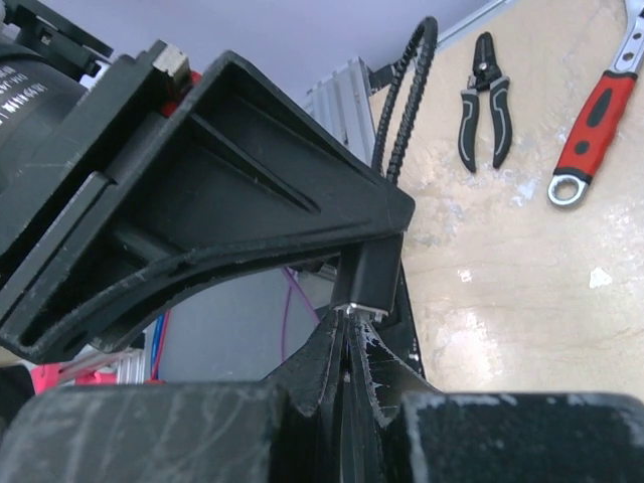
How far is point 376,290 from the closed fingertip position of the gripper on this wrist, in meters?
0.015

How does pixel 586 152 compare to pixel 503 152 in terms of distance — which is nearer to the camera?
pixel 586 152

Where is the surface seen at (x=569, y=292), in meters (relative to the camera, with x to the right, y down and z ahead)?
(0.215, 0.044, 0.363)

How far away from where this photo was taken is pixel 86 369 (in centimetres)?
83.9

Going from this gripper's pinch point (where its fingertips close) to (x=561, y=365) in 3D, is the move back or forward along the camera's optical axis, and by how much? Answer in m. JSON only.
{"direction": "forward", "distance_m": 0.203}

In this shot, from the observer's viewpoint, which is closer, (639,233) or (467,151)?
(639,233)

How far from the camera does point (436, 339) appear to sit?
0.432m

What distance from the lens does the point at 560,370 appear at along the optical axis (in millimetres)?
349

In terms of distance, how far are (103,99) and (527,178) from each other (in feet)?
1.293

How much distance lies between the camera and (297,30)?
59.2cm

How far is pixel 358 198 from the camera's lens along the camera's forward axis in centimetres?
14.8

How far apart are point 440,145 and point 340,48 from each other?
23.2 cm

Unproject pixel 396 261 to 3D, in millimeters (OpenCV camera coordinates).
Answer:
(27, 7, 153)

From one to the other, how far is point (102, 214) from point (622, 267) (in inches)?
14.98

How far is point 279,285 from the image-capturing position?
0.593 metres

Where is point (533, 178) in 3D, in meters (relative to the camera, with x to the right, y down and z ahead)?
(0.208, -0.062, 0.414)

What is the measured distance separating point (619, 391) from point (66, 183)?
38.1 centimetres

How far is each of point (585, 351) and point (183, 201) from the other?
0.346 meters

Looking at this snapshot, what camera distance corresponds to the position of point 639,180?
352 millimetres

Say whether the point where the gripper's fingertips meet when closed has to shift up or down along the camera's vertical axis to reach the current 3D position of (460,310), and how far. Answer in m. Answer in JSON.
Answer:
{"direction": "down", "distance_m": 0.040}

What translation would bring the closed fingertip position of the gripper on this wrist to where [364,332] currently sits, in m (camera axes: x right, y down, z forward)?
(0.003, -0.004, -0.032)

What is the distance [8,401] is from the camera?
0.501 ft

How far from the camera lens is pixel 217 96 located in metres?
0.136

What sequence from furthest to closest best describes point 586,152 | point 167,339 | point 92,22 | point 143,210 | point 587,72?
point 167,339 > point 92,22 > point 587,72 > point 586,152 > point 143,210

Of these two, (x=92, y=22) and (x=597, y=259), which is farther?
(x=92, y=22)

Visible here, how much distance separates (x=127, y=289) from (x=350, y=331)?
59 millimetres

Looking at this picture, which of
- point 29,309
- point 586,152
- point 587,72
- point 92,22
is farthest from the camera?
point 92,22
